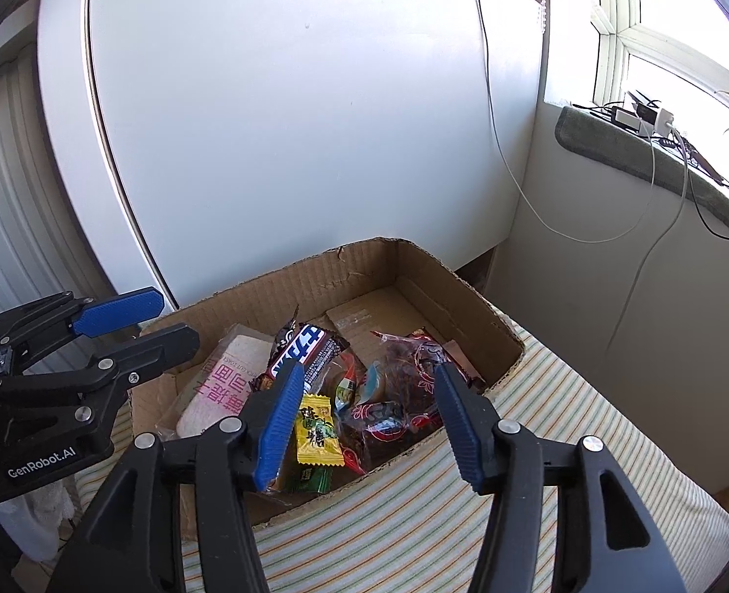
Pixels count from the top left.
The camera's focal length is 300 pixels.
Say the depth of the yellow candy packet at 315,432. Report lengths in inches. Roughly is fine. approx. 6 in
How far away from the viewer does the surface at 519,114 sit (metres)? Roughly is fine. approx. 0.39 m
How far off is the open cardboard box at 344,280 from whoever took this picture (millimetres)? approx. 287 mm
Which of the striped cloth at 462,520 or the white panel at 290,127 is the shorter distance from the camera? the striped cloth
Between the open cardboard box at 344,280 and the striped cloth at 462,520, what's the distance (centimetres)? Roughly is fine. approx. 23 cm
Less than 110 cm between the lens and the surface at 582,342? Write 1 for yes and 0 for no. 1
